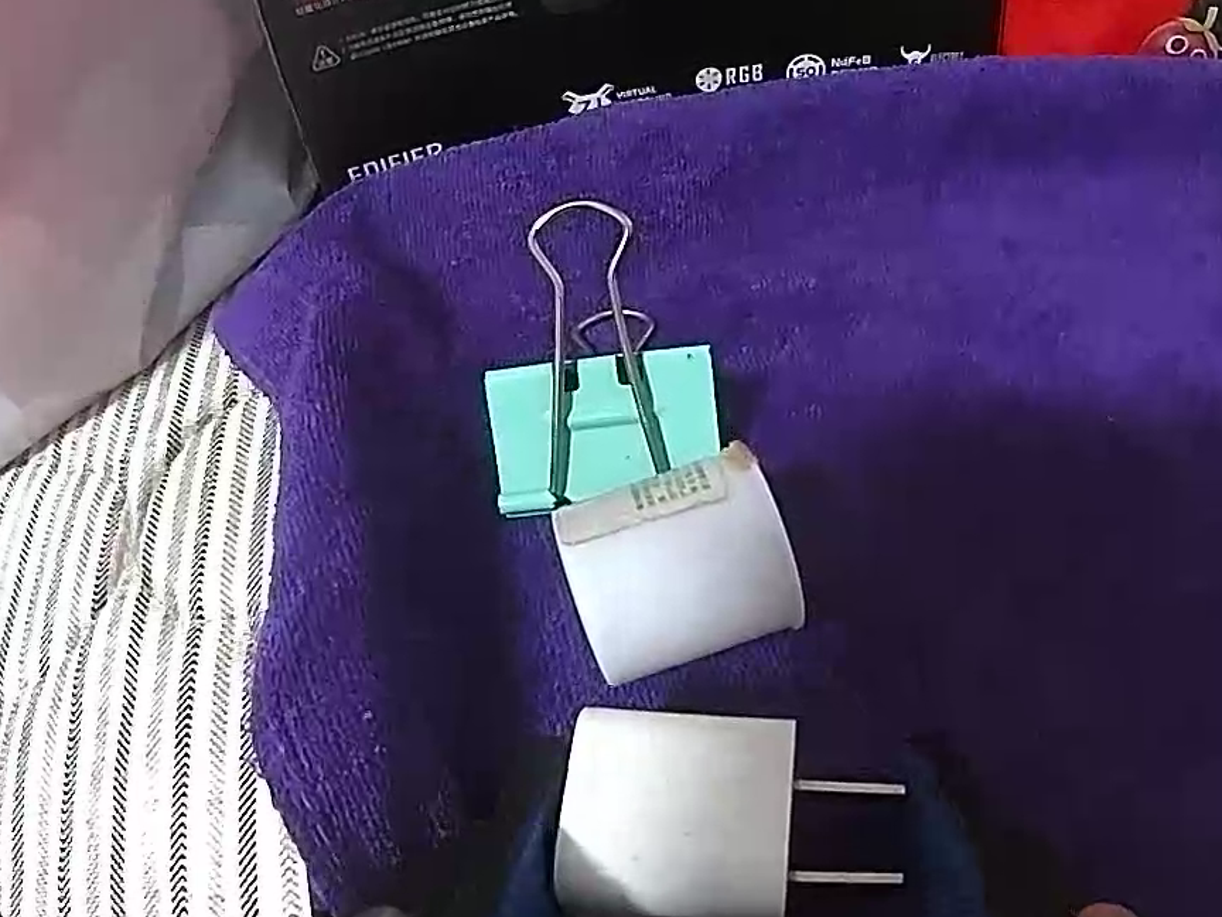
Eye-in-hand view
### If a radar at the camera scanned the scene, which of the mint binder clip or the white plug adapter would give the longer echo delay?
The mint binder clip

### If depth keying removed only the more distant of the mint binder clip and the white plug adapter, would the white plug adapter disappear from the picture?
No

